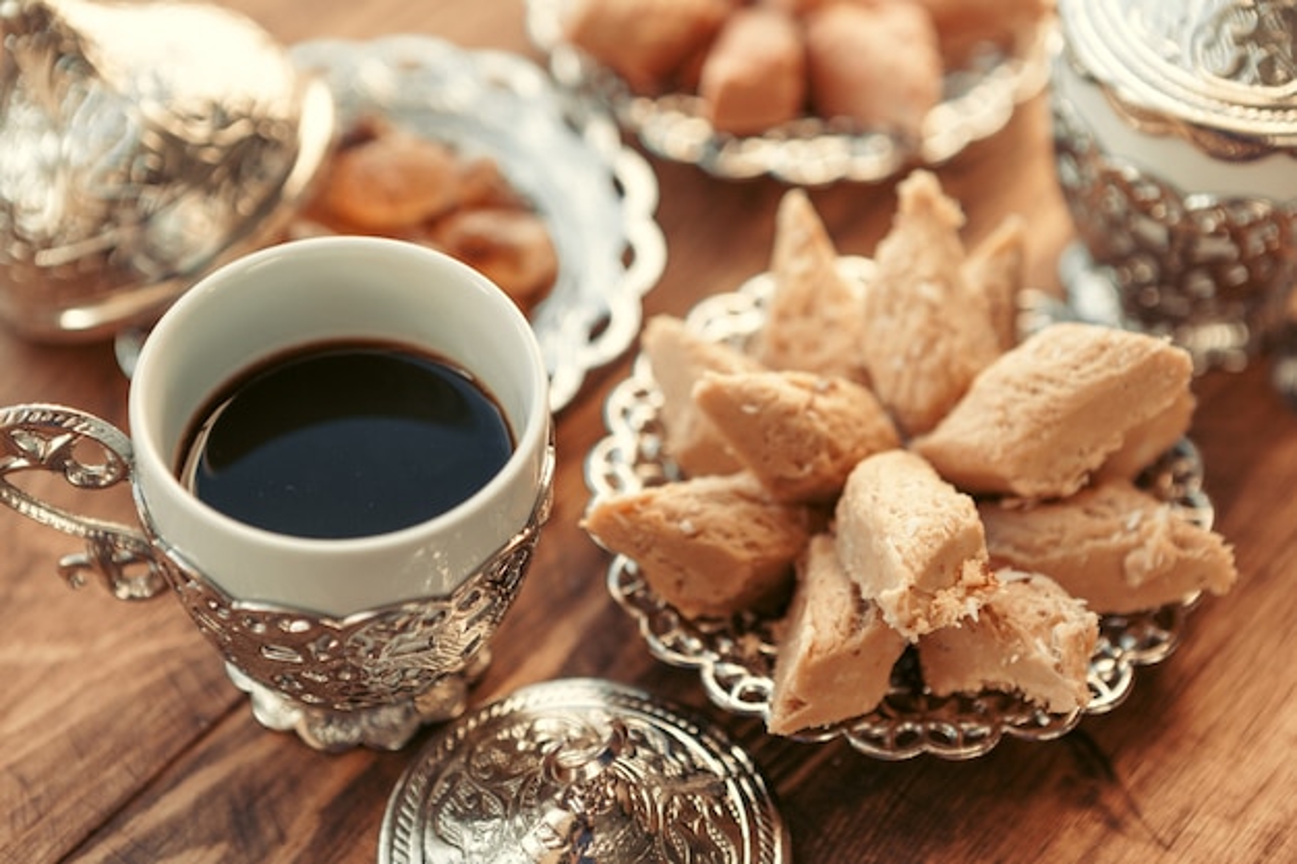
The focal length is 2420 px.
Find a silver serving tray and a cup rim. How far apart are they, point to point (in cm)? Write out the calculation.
Silver serving tray: at (753, 637), depth: about 40.9 cm
Cup rim: at (328, 249), depth: about 38.6 cm
Difference in the image plane: about 9.4 cm
Depth difference = 40.9 - 38.6 = 2.3 cm
Distance = sqrt(difference in the image plane^2 + depth difference^2) = sqrt(9.4^2 + 2.3^2) = 9.7 cm
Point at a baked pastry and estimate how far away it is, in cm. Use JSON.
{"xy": [1057, 411], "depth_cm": 39.3}
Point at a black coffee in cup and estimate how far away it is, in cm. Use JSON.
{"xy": [344, 442], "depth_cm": 38.7}
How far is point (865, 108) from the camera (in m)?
0.497
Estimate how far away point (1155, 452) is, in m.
0.422
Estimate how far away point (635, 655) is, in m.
0.426
